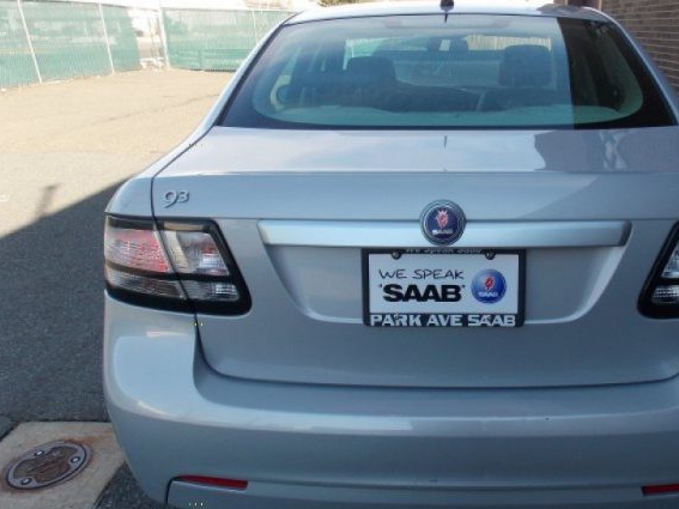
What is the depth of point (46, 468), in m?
2.61
